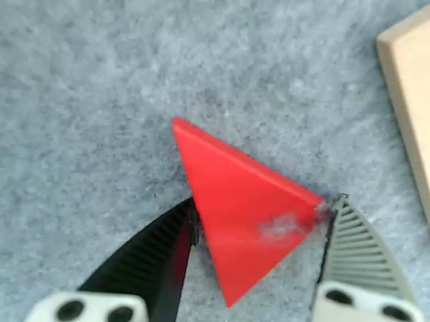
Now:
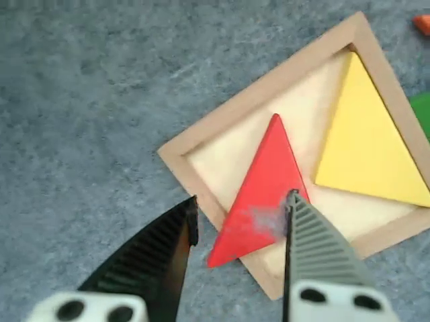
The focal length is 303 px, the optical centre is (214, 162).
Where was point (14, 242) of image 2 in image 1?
[50, 226]
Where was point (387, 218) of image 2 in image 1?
out of view
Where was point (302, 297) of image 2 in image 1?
on the gripper
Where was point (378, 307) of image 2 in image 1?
on the gripper
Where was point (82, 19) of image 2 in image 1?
out of view
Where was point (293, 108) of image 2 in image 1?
out of view
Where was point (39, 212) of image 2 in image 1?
[100, 175]
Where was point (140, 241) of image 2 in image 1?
on the gripper
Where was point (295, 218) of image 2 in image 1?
on the gripper
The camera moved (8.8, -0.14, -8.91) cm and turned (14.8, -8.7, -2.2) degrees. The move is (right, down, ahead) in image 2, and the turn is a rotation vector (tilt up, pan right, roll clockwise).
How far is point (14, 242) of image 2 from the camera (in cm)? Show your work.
Same point in image 1: (50, 226)
Lens distortion: small
With the camera's turn undone = (50, 226) rotated by (-14.8, 8.7, 2.2) degrees = (90, 301)
Shift in x = 90 - 14 = 76 px
Pixels from centre = 90 - 214 = -124 px
Depth = (focal length * move right - pixels from centre * move ahead) / shift = (303 * 8.8 - (-124) * (-8.91)) / 76 = (2666.4 - 1104.84) / 76 = 1561.56 / 76 = 20.5 cm
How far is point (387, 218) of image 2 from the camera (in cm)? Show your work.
Same point in image 1: out of view, so can't triangulate
Estimated depth: about 17.8 cm
